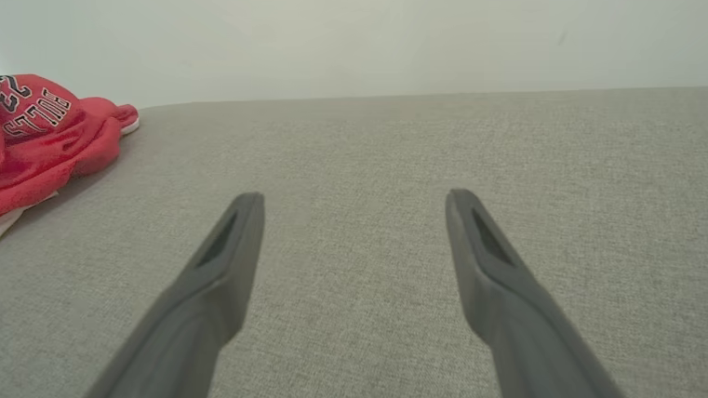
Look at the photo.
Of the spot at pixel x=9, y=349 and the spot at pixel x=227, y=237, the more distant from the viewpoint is the spot at pixel x=9, y=349.
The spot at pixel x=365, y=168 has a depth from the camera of 0.312 metres.
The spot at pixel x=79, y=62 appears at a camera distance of 0.862 metres.
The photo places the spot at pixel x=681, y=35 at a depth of 0.435 metres.
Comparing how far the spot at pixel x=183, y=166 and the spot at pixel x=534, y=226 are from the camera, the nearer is the spot at pixel x=534, y=226.
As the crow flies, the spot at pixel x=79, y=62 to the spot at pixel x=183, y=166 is 0.644 metres.
